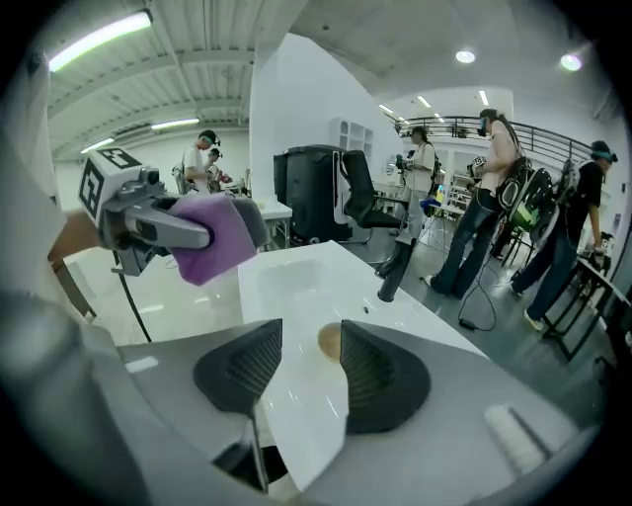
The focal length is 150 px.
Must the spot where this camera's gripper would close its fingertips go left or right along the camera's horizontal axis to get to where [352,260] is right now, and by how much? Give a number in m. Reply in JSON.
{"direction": "right", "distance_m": 0.155}

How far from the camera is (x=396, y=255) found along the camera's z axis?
1.023 feet

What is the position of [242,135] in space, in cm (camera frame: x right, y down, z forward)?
(-204.5, -330.4, 357.7)

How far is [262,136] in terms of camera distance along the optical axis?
1.372m

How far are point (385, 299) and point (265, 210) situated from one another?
104.7 centimetres

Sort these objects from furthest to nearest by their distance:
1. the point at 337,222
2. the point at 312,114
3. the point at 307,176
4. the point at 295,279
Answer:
the point at 312,114 > the point at 337,222 > the point at 307,176 > the point at 295,279

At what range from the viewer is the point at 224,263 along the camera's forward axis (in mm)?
164

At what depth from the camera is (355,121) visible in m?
2.406

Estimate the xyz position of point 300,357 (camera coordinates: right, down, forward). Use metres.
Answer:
(-0.022, 0.220, 0.261)

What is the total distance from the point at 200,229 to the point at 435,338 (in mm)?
474

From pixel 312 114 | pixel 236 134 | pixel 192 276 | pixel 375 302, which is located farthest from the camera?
pixel 236 134

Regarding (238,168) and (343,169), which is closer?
(343,169)

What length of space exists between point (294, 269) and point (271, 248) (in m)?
1.272

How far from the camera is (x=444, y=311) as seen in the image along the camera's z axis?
34.39 inches

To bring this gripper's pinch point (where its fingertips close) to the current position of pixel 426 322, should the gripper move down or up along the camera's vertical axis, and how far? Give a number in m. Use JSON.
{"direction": "down", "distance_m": 0.132}

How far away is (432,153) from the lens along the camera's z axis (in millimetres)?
1378

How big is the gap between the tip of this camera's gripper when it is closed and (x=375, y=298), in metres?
0.338

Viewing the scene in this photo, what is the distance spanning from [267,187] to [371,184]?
46.01 inches

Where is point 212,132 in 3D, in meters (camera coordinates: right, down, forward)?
(-1.188, -1.380, 1.334)

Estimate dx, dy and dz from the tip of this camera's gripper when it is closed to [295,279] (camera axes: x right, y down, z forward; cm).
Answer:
(-4.6, 5.1, 38.1)

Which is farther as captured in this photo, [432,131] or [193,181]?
[432,131]

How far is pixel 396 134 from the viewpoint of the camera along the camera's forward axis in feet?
9.933

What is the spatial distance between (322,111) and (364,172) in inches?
84.51

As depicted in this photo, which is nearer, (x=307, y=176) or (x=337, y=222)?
(x=307, y=176)

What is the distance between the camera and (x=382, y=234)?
223.6cm

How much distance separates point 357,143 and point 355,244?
6.983 ft

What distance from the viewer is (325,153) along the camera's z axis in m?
1.259
